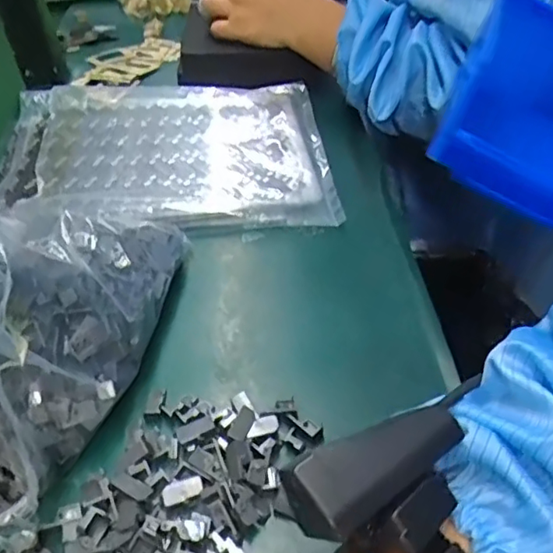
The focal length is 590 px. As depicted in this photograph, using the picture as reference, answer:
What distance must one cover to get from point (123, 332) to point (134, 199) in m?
0.155

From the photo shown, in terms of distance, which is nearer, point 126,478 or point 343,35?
point 126,478

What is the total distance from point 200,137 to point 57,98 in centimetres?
17.2

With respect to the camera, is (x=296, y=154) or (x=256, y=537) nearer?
(x=256, y=537)

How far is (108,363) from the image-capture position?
0.327 m

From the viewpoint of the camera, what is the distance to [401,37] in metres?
0.487

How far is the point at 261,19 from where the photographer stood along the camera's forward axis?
573mm

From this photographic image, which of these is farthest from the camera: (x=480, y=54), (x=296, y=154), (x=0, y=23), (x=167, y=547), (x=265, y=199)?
(x=0, y=23)

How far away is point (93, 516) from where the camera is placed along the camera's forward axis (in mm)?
281

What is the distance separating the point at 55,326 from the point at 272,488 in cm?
15.3

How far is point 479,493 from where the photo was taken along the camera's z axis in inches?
9.01

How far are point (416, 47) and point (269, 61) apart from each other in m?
0.162

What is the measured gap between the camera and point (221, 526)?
0.284m

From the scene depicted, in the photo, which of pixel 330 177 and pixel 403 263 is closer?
pixel 403 263

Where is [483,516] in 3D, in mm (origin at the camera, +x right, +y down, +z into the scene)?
(79, 92, 224)

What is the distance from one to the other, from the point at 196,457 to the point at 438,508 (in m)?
0.139

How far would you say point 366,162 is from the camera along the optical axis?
52.2cm

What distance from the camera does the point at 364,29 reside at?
0.507 meters

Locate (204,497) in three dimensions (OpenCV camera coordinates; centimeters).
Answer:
(-3.6, 11.1, 29.3)

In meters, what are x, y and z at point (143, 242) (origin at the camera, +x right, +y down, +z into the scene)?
(-0.088, -0.023, 0.389)

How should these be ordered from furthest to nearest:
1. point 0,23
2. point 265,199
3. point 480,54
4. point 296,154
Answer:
point 0,23 > point 296,154 > point 265,199 > point 480,54

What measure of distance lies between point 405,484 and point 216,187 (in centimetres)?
31.3

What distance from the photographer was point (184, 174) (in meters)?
0.487
